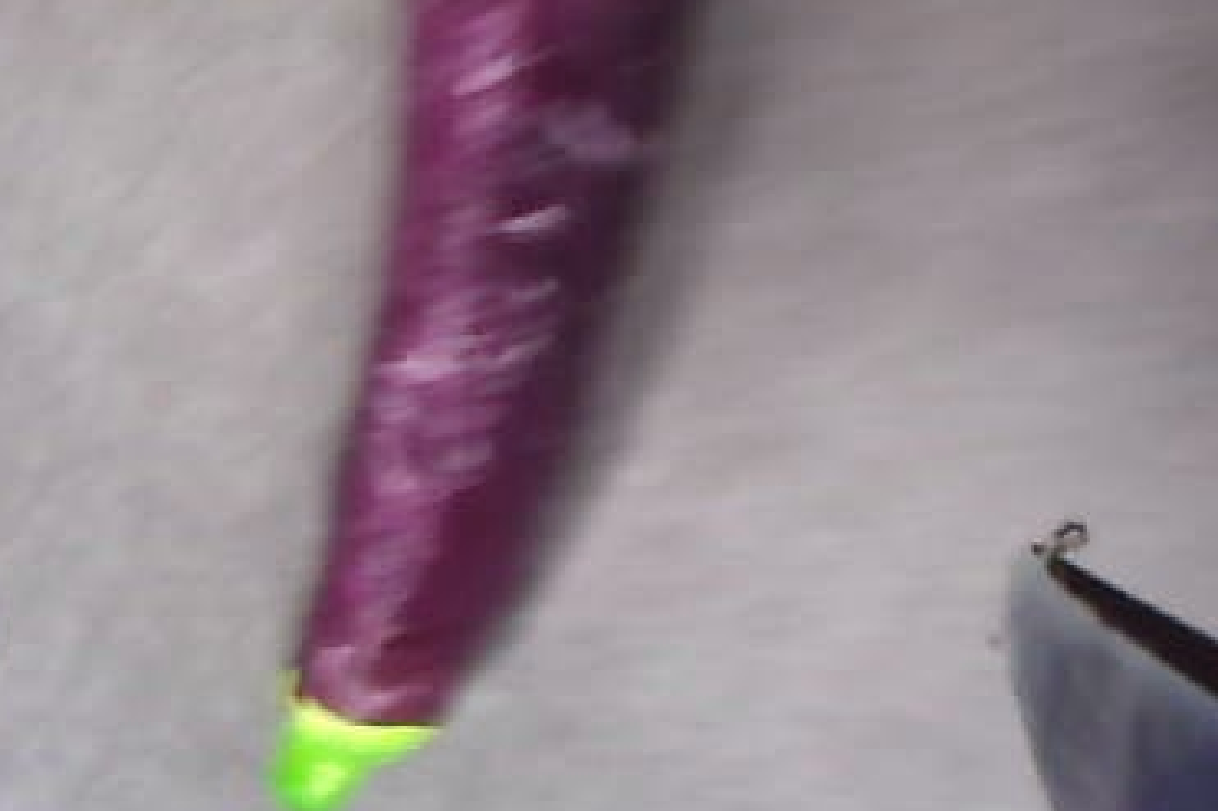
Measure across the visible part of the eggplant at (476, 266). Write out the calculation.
Real size ~ 3.5 cm
Edges: (384, 252), (621, 290)
Size in the image = sqrt((621 - 384)**2 + (290 - 252)**2) = 240 px
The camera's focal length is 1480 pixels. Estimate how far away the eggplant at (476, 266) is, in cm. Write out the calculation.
Depth = focal length * real size / size in the image = 1480 * 3.5 / 240 = 21.6 cm
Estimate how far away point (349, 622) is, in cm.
21.9
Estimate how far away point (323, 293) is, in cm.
23.5
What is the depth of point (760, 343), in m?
0.23
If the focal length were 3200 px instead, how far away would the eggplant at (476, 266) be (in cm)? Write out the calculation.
Depth = focal length * real size / size in the image = 3200 * 3.5 / 240 = 46.7 cm
